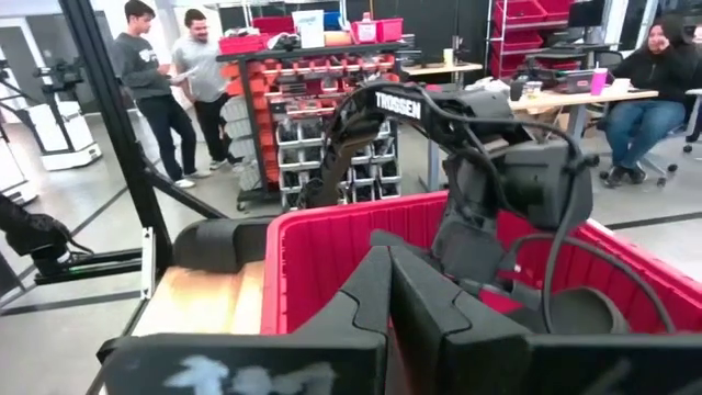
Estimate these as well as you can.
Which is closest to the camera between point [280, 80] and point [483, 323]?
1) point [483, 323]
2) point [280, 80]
1
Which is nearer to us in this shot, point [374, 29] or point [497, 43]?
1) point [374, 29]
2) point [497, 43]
1
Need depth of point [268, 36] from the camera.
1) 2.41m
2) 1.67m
1
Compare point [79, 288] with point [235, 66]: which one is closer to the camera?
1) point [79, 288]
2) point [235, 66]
1
